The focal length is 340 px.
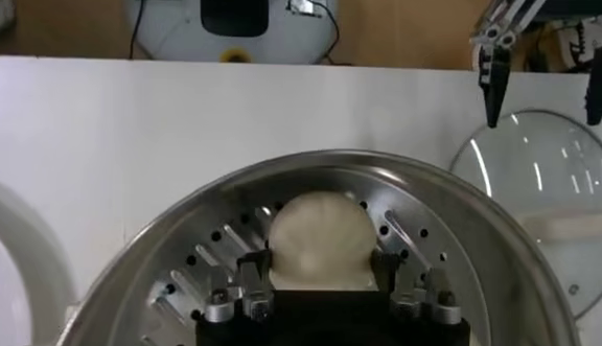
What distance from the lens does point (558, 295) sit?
19.4cm

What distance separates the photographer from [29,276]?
330mm

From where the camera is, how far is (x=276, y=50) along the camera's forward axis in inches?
35.19

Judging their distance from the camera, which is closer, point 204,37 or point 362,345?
point 362,345

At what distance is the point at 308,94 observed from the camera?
392 millimetres

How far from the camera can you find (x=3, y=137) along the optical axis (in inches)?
13.20

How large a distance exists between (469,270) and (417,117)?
0.214m

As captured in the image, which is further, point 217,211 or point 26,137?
point 26,137

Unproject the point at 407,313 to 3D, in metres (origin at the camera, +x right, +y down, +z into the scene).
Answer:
(0.045, 0.059, 0.143)

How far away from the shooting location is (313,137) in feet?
1.283

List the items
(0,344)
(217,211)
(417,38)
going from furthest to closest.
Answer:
(417,38)
(0,344)
(217,211)

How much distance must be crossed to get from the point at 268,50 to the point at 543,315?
82.8 centimetres

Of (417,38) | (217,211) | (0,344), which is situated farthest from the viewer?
(417,38)

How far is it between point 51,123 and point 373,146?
1.124 ft

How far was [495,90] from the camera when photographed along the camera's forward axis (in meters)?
0.254

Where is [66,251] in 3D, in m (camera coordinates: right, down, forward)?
(-0.235, 0.078, 0.342)

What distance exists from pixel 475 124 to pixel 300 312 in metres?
0.381

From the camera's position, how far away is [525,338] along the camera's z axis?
22.5cm

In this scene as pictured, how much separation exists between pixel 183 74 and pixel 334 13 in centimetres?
69.6

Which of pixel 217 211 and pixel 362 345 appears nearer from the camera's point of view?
pixel 362 345

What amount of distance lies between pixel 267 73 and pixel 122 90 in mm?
152

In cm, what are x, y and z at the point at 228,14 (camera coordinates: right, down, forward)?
(-17.7, -38.8, 83.9)

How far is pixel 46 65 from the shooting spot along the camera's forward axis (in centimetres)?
34.4
